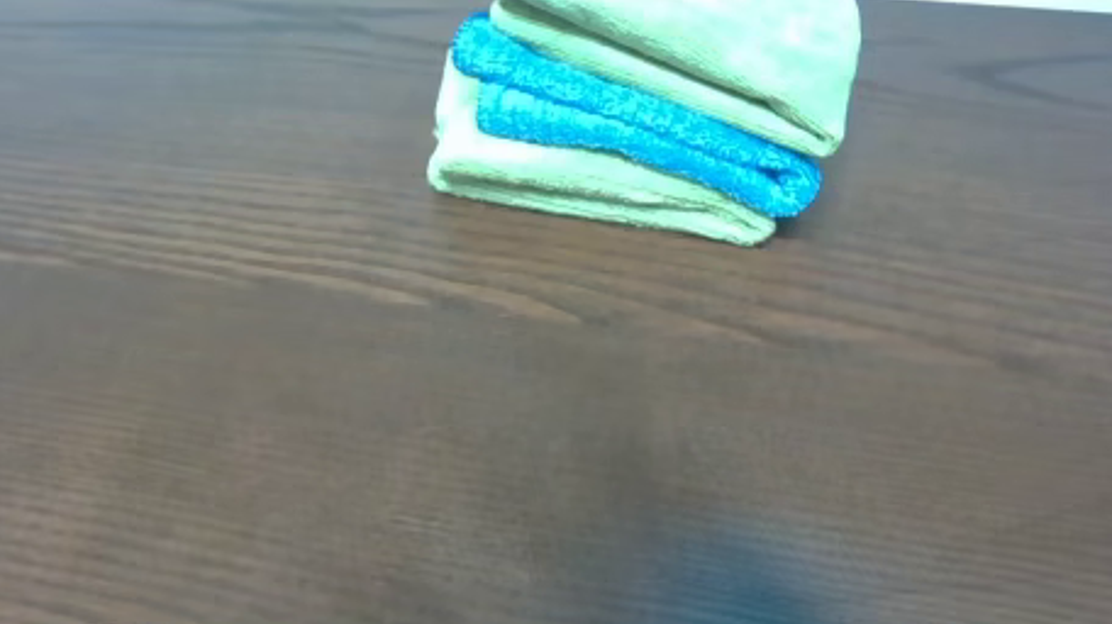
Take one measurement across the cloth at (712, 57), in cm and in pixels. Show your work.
True span: about 12.4 cm
Endpoints: (552, 57), (857, 57)
Span in pixels = 857 - 552 = 305 px
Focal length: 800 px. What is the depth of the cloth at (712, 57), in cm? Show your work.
Depth = focal length * true span / span in pixels = 800 * 12.4 / 305 = 32.5 cm
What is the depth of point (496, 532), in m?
0.25
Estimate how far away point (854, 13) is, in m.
0.34
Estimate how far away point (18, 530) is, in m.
0.25
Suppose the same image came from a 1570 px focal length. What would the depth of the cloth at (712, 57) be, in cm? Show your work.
Depth = focal length * true span / span in pixels = 1570 * 12.4 / 305 = 63.8 cm
